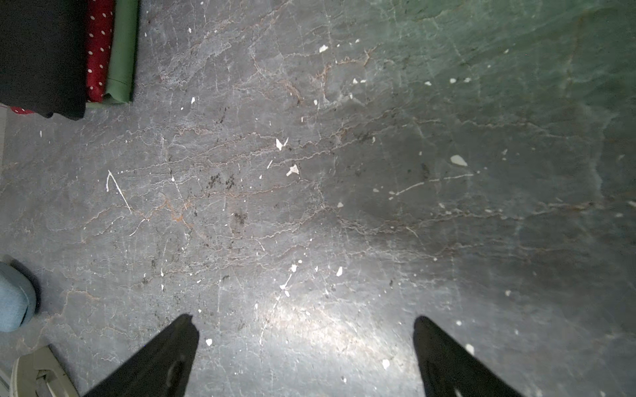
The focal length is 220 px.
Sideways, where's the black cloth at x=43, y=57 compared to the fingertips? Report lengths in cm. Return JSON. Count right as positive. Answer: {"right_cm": -24.6}
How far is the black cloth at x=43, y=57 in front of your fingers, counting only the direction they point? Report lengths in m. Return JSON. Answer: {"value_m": 0.175}
